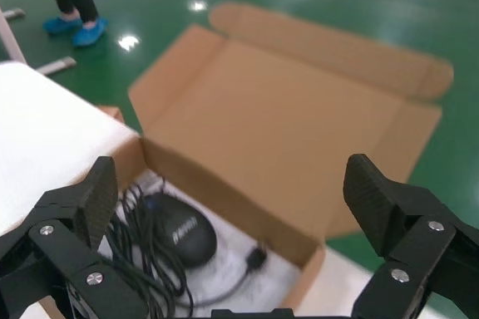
- Based on the image, is the black mouse less than 1.9 cm across?
A. Yes B. No
- B
- Picture-wise, does getting the storage box at pixel (274, 94) to the black mouse require moving it down or up?
A. up B. down
- B
- The black mouse stays where it is. Does the storage box at pixel (274, 94) need to be moved left or right to reach it?
A. right B. left
- B
